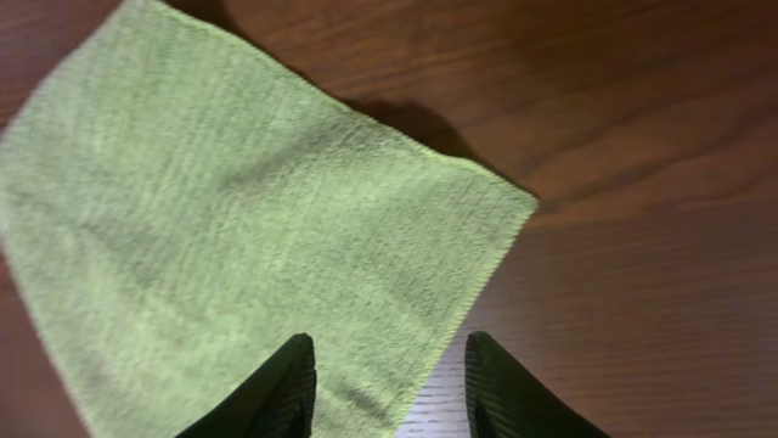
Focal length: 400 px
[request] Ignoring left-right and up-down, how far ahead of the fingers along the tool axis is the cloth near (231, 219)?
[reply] 13.1cm
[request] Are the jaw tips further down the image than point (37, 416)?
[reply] no
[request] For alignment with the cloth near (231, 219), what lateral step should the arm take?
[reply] left 8.9cm
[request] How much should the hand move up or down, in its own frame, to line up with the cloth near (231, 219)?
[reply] down 2.3cm
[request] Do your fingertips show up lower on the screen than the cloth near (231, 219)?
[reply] yes
